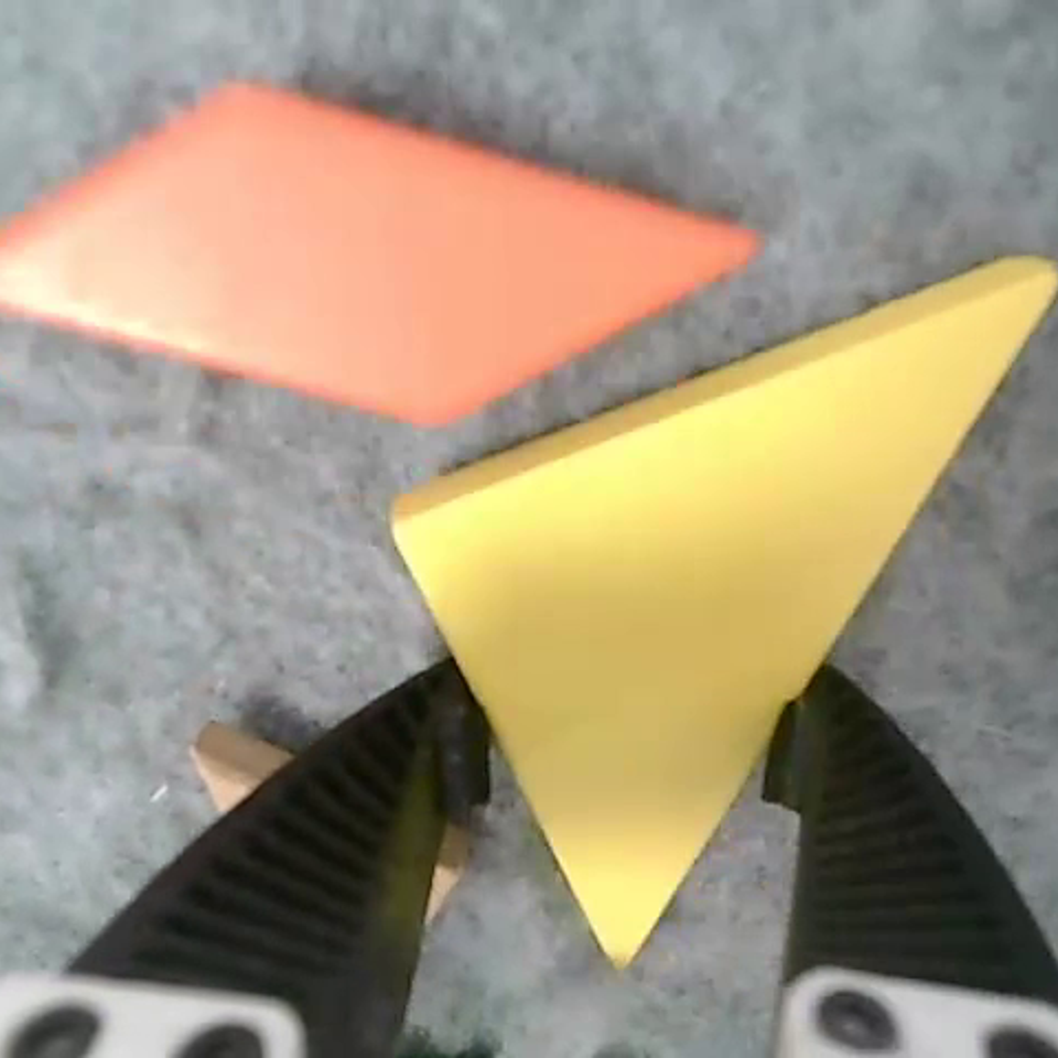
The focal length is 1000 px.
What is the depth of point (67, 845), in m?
0.133
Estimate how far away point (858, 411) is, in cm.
10.1
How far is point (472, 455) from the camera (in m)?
0.111
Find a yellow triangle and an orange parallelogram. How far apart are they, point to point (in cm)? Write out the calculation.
Yellow triangle: pixel (688, 596), depth ≈ 10.9 cm
Orange parallelogram: pixel (347, 276), depth ≈ 9.3 cm
Offset in the image plane ≈ 4.6 cm
Depth offset = 10.9 - 9.3 = 1.6 cm
Distance = √(offset in the image plane² + depth offset²) = √(4.6² + 1.6²) = 4.9 cm
